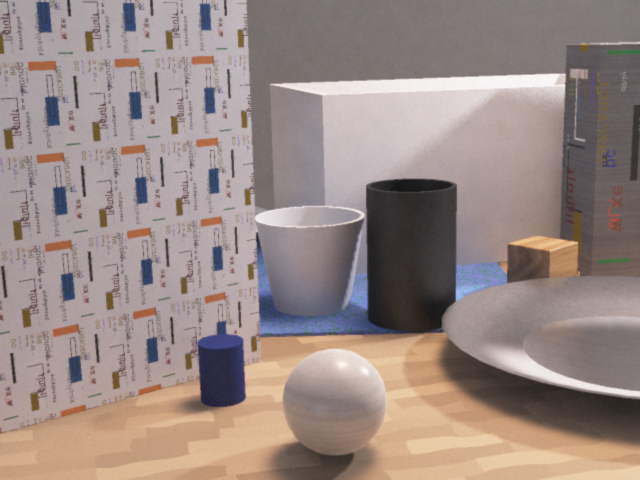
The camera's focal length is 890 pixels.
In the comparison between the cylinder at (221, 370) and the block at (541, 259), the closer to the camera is the cylinder.
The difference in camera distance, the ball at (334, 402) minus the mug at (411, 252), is -0.21 m.
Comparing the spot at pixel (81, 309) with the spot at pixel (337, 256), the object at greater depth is the spot at pixel (337, 256).
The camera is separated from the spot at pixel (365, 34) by 4.09 m.
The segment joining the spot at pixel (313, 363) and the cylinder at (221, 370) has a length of 0.10 m.
